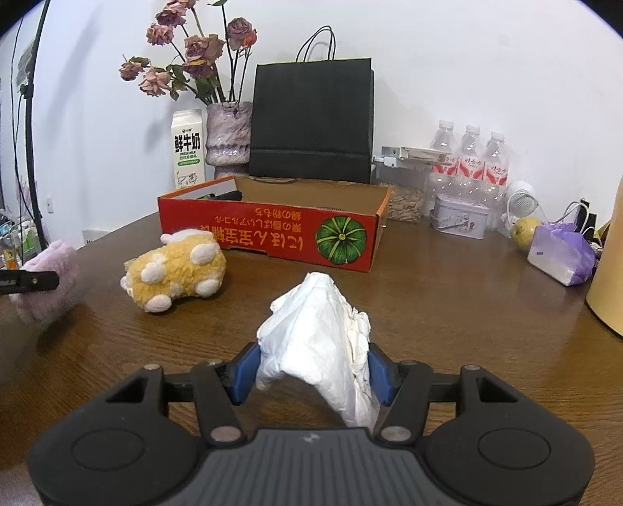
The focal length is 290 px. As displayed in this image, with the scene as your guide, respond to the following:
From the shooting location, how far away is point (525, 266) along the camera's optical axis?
38.9 centimetres

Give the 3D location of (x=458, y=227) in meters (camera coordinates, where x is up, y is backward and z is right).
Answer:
(0.101, -0.494, 0.275)

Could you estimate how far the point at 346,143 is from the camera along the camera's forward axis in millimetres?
507

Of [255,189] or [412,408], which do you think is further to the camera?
[255,189]

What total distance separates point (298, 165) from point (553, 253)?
50.5 cm

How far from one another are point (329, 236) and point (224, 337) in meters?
0.168

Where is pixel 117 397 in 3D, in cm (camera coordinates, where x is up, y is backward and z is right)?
(-3.4, -6.5, -5.7)

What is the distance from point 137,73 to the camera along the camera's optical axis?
48.1cm

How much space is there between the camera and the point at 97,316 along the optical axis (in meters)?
0.234

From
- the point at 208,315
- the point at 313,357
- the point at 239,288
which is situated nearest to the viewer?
the point at 313,357

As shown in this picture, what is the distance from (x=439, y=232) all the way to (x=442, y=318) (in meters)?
0.298

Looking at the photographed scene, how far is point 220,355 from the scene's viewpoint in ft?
0.679

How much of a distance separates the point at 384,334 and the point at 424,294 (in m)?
0.091

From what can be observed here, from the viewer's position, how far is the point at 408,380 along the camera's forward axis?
0.082m

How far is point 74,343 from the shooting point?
196 millimetres

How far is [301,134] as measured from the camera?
0.529m

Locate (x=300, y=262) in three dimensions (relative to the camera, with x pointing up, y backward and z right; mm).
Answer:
(22, -354, -14)

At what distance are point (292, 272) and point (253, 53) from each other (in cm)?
62.1

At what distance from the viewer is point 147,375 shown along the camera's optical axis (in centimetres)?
7.9

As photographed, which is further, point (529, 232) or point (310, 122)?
point (310, 122)

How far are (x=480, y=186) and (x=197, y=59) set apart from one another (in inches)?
25.01

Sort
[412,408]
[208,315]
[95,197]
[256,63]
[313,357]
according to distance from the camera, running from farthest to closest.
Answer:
1. [95,197]
2. [256,63]
3. [208,315]
4. [313,357]
5. [412,408]

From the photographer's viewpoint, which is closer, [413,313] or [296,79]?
[413,313]
